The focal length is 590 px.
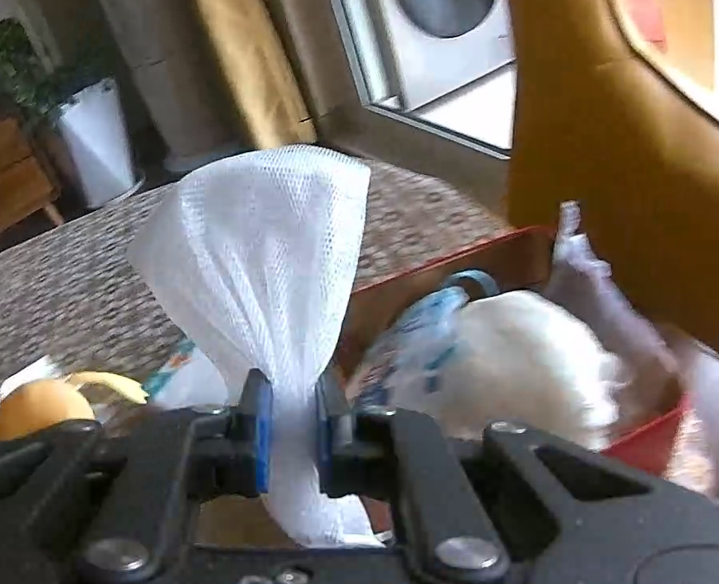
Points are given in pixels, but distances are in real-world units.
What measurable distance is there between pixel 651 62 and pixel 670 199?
173 millimetres

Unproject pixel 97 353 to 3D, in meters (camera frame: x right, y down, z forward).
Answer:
(-0.239, 0.060, 0.507)

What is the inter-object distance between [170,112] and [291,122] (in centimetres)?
40.0

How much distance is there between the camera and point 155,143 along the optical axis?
6.337 feet

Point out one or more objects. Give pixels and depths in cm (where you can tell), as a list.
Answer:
- white mesh cloth (263, 251)
- box (457, 260): 39.3 cm

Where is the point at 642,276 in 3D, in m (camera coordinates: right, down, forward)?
(0.345, -0.013, 0.665)

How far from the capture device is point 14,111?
1.504 m

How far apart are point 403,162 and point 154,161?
36.14 inches

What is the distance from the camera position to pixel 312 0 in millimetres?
1499

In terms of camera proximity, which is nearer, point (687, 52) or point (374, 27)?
point (687, 52)

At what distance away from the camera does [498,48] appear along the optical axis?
6.305 feet

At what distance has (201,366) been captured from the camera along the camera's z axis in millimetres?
428

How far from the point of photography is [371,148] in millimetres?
1667

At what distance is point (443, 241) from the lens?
1.676 feet

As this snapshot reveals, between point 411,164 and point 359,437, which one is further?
point 411,164

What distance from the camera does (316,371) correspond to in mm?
129

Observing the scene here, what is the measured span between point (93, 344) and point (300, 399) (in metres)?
0.462

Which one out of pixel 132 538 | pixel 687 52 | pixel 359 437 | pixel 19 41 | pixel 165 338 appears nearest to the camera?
pixel 132 538
